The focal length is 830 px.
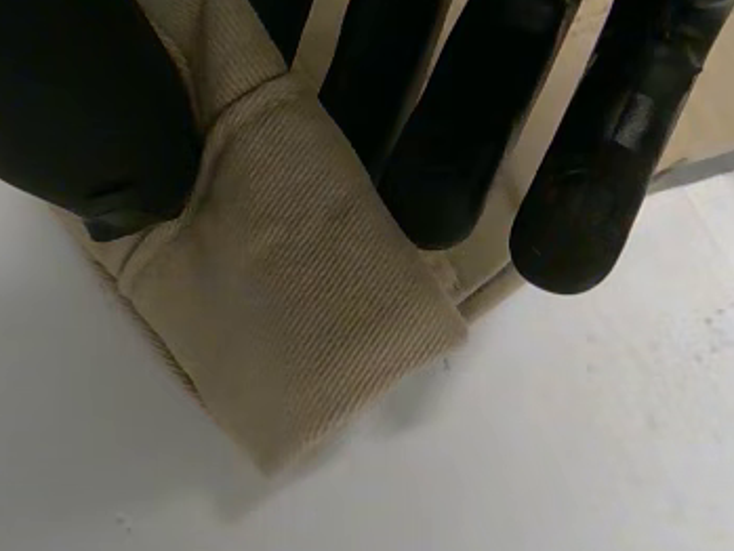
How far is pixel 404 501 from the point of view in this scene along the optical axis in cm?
14.1

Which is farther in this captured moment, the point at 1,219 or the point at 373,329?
the point at 1,219

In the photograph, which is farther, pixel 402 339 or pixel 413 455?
pixel 413 455

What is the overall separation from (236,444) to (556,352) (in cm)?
7.4

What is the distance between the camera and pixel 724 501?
0.588ft

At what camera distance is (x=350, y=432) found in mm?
142

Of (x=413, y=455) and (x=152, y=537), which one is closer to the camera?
(x=152, y=537)

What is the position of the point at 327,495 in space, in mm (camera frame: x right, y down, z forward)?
(-7, 36, 135)

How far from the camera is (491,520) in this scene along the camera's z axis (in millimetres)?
148

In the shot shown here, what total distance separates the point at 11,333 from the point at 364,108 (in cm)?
6.7

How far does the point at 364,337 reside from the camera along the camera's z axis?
10.7cm

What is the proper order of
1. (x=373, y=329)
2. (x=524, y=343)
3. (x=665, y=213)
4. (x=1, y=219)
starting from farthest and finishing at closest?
(x=665, y=213), (x=524, y=343), (x=1, y=219), (x=373, y=329)

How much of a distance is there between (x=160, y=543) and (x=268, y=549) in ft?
0.06

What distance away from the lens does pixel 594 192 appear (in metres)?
0.12

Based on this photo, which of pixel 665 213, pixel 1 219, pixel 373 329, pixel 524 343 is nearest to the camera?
pixel 373 329

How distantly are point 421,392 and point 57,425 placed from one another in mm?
65

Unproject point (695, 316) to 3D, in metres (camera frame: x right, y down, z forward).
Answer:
(0.077, 0.010, 0.201)

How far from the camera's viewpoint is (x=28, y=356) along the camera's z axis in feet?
0.40

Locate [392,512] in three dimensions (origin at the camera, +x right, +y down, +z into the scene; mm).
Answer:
(4, 40, 139)

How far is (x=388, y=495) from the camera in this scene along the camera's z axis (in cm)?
14.0

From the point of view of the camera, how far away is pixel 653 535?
0.17 meters

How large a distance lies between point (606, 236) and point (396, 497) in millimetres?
57
